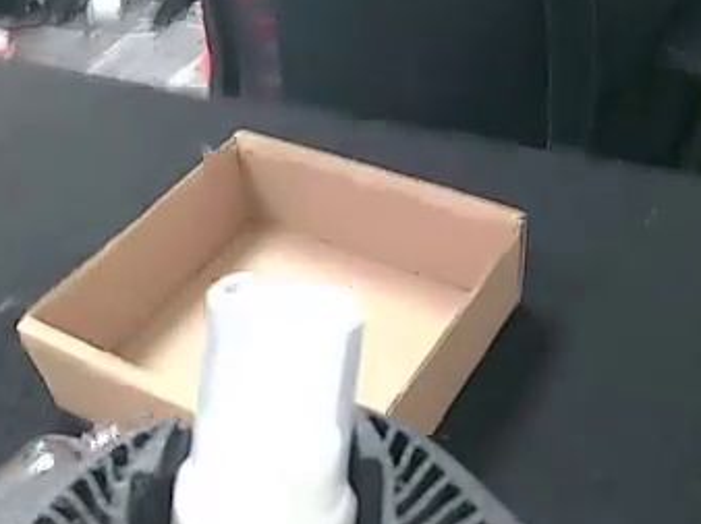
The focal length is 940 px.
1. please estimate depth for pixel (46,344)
33.8 centimetres
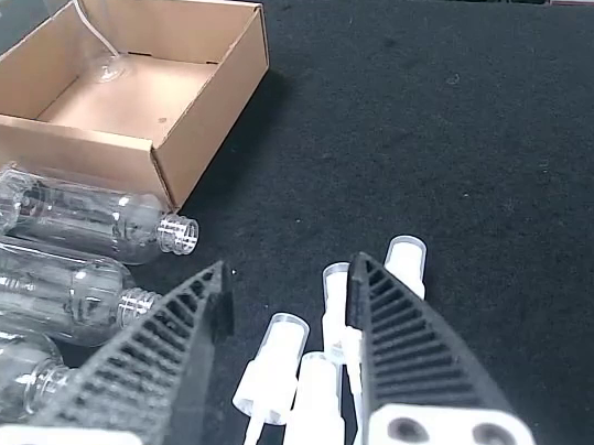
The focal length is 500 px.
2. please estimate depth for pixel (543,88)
31.0 centimetres
